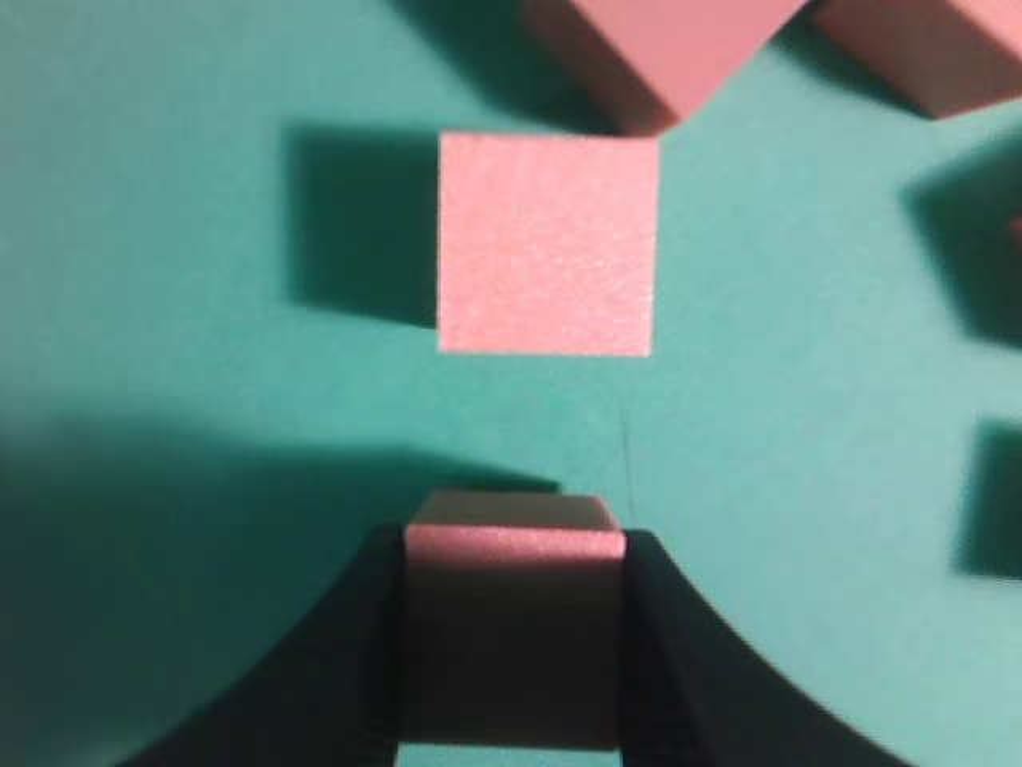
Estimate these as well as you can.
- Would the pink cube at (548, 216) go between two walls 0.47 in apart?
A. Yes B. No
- B
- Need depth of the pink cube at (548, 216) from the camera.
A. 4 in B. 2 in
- A
